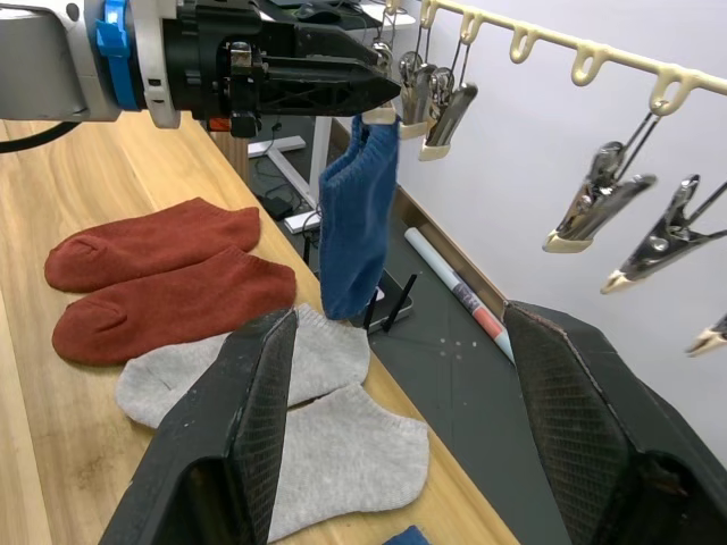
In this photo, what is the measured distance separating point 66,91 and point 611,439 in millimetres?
248

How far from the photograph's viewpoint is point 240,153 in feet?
2.147

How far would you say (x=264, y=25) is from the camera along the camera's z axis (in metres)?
0.215

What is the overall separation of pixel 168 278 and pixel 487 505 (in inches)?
13.21

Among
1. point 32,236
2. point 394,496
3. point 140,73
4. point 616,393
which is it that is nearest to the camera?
point 616,393

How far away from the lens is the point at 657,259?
0.212 metres

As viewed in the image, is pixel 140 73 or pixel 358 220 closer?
pixel 140 73

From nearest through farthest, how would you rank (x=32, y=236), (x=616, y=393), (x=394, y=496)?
1. (x=616, y=393)
2. (x=394, y=496)
3. (x=32, y=236)

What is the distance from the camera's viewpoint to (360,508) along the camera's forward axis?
0.976 ft

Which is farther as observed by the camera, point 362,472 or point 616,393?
point 362,472

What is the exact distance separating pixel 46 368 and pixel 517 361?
0.370 metres

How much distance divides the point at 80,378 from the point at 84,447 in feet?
0.190

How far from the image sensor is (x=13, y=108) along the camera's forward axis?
0.196 m

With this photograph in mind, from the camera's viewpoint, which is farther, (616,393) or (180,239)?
(180,239)

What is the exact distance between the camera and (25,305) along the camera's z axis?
0.374m

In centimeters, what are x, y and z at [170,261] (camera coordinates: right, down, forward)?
(-19.3, -0.9, 44.3)

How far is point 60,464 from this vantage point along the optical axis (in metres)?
0.289

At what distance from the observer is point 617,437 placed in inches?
2.33

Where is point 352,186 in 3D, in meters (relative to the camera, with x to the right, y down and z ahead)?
(-0.008, -0.061, 0.323)

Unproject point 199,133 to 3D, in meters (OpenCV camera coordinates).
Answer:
(-0.232, -0.193, 0.621)

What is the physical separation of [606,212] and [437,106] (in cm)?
12.0

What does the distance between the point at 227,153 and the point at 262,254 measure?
240 millimetres

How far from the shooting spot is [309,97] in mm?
222
